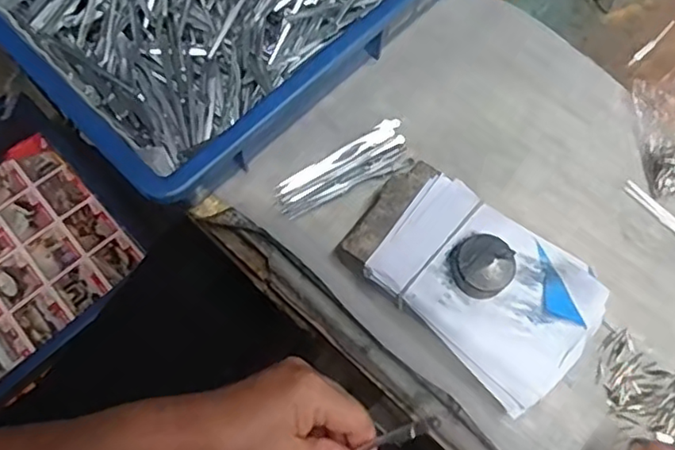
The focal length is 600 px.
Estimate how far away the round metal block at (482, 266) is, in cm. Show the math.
Endpoints: (447, 264), (516, 265)
Physical size ≈ 4.6 cm
Size in the image = √((516 − 447)² + (265 − 264)²) = 69 px
Depth = focal length × physical size ÷ size in the image = 600 × 4.6 ÷ 69 = 40.0 cm
